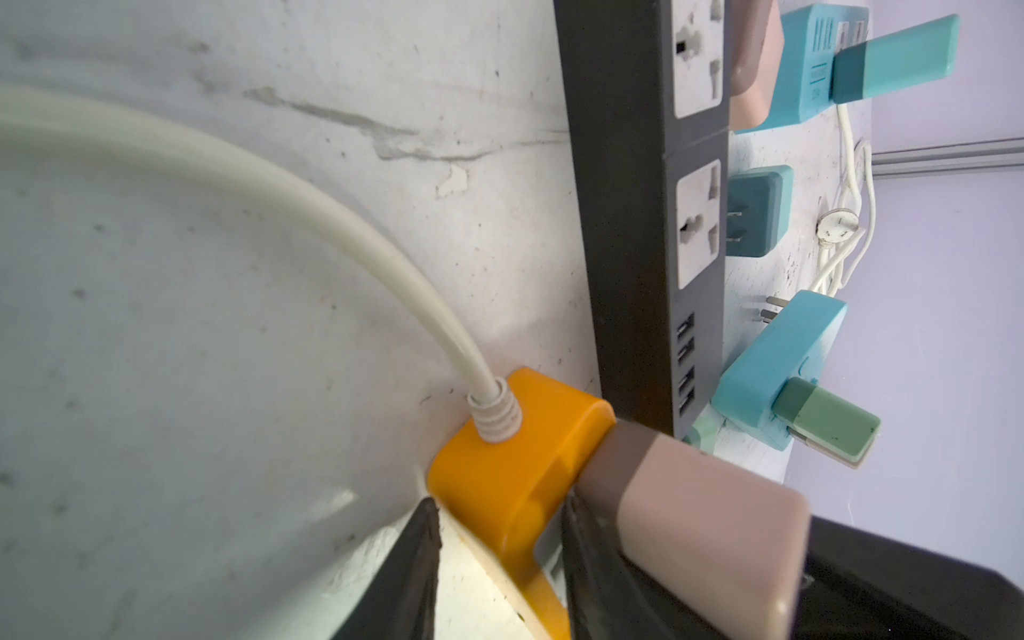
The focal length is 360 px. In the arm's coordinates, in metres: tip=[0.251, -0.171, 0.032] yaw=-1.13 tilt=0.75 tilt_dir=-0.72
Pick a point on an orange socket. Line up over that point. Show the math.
Orange socket: pixel (515, 460)
Spot straight below the gripper: (500, 523)
Offset right in the image: about 0.004 m
Offset up in the image: about 0.016 m
Image right, in the arm's axes = (cos(yaw), sin(yaw)) = (cos(-1.13), sin(-1.13)) = (0.427, -0.904)
Image up, in the arm's axes = (-sin(yaw), cos(yaw)) = (0.904, 0.427)
Move = offset right * image right + offset up * image up = 0.004 * (0.427, -0.904) + 0.016 * (0.904, 0.427) = (0.016, 0.003) m
Goal = tip + move = (0.251, -0.171) + (0.016, 0.003) = (0.267, -0.168) m
Distance to move = sqrt(0.016^2 + 0.003^2) = 0.016 m
Lined up before moving (within 0.02 m)? 0.016 < 0.02, so yes
